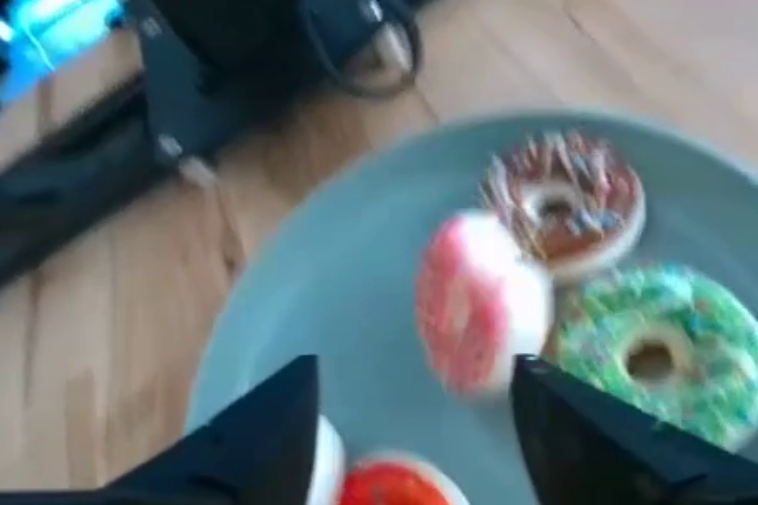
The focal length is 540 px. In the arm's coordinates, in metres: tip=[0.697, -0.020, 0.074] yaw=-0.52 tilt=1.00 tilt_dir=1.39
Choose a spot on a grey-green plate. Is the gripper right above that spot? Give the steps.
Grey-green plate: pixel (322, 297)
Spot straight below the gripper: (497, 443)
Error right in the picture ≈ -0.055 m
Error up in the picture ≈ 0.058 m
Picture right, in the arm's axes = (cos(yaw), sin(yaw)) = (cos(-0.52), sin(-0.52)) = (0.868, -0.497)
Picture up, in the arm's axes = (-sin(yaw), cos(yaw)) = (0.497, 0.868)
Move = error right × picture right + error up × picture up = -0.055 × (0.868, -0.497) + 0.058 × (0.497, 0.868) = (-0.019, 0.078) m
Goal = tip + move = (0.697, -0.020) + (-0.019, 0.078) = (0.678, 0.058) m
Length of the move = √((-0.019)² + 0.078²) = 0.080 m
Lined up (within 0.02 m)? 0.080 ≥ 0.02, so no
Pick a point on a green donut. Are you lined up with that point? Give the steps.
Green donut: pixel (655, 305)
Spot straight below the gripper: (497, 443)
Error right in the picture ≈ 0.049 m
Error up in the picture ≈ 0.026 m
Picture right, in the arm's axes = (cos(yaw), sin(yaw)) = (cos(-0.52), sin(-0.52)) = (0.868, -0.497)
Picture up, in the arm's axes = (-sin(yaw), cos(yaw)) = (0.497, 0.868)
Move = error right × picture right + error up × picture up = 0.049 × (0.868, -0.497) + 0.026 × (0.497, 0.868) = (0.055, -0.002) m
Goal = tip + move = (0.697, -0.020) + (0.055, -0.002) = (0.752, -0.022) m
Length of the move = √(0.055² + (-0.002)²) = 0.055 m
Lined up (within 0.02 m)? 0.055 ≥ 0.02, so no
